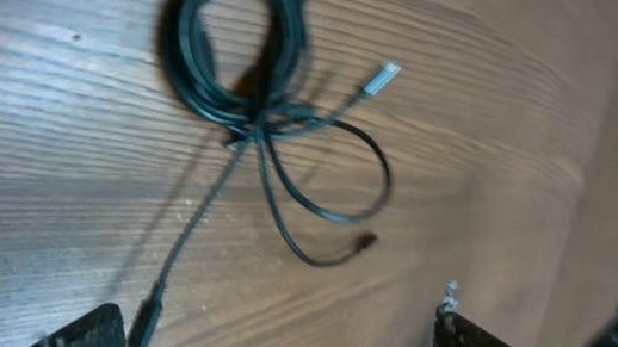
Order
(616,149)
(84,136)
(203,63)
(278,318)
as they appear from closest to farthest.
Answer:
(84,136)
(203,63)
(278,318)
(616,149)

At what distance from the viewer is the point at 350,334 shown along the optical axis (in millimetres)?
394

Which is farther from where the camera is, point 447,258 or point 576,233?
point 576,233

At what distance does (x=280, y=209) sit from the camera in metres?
0.296

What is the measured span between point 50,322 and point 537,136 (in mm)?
658

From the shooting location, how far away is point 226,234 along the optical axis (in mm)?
267

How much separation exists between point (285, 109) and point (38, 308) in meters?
0.192

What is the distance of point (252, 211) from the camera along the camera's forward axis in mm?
279

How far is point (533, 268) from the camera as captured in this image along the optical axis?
760 mm

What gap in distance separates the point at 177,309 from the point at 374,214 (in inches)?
7.97

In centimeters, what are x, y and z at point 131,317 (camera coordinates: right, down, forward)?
(-11.1, 9.1, 23.2)

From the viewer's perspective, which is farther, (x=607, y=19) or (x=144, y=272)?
(x=607, y=19)

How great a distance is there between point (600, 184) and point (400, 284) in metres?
0.651

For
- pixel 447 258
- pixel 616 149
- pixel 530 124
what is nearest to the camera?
pixel 447 258

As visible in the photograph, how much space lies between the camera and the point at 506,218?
60.6 centimetres

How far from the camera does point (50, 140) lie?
18.5 centimetres

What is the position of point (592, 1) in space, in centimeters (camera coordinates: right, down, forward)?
(44.4, -26.9, 64.8)

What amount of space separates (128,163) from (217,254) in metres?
0.090

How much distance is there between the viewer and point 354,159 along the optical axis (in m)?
0.342

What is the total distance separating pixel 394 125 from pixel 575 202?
68.1cm

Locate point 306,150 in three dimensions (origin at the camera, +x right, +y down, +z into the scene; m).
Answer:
(-0.003, -0.017, 0.301)

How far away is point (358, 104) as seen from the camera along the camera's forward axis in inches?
13.01

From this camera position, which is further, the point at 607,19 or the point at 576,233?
the point at 576,233
